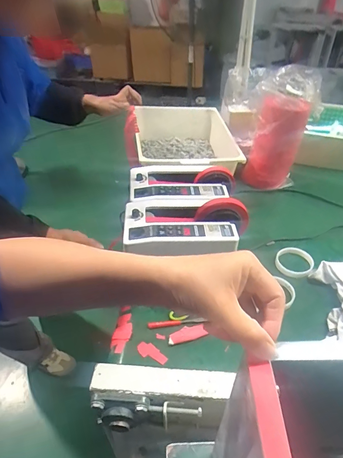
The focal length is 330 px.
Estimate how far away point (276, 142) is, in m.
0.898
